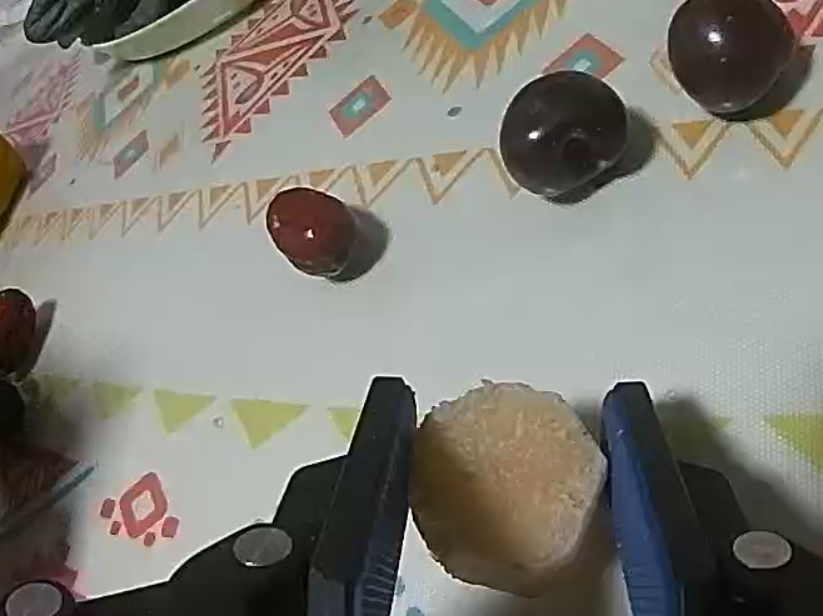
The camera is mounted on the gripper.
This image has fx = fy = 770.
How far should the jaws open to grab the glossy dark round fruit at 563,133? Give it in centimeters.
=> 2.8
